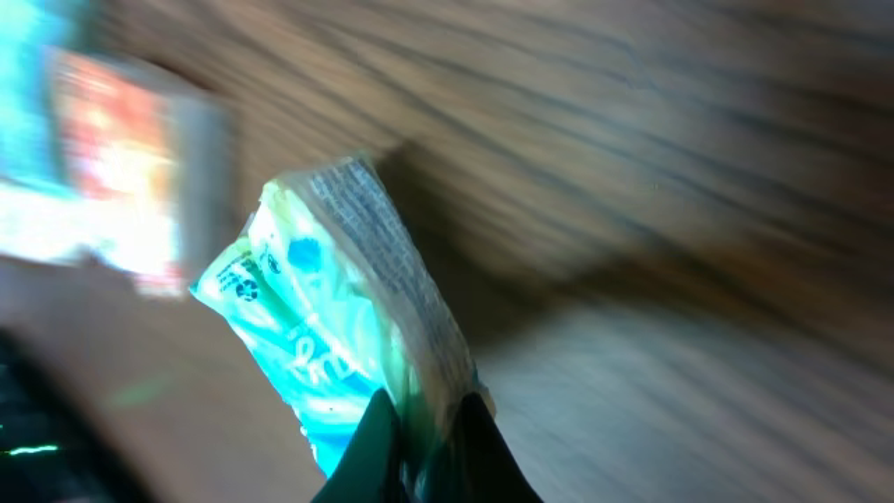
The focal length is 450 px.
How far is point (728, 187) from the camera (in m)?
0.08
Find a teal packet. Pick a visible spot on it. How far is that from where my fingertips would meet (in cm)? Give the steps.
Where the fingertips would meet: pixel (442, 416), depth ≈ 9.5 cm
Teal packet: pixel (321, 288), depth ≈ 8.4 cm
Forward = object depth − fingertip depth = 8.4 − 9.5 = -1.1 cm
Right of the fingertips ≈ -2.2 cm
Down from the fingertips ≈ -2.8 cm
Distance = √(forward² + right² + down²) = √((-1.1)² + (-2.2)² + (-2.8)²) = 3.7 cm
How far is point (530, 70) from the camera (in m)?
0.10
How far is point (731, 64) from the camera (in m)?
0.08
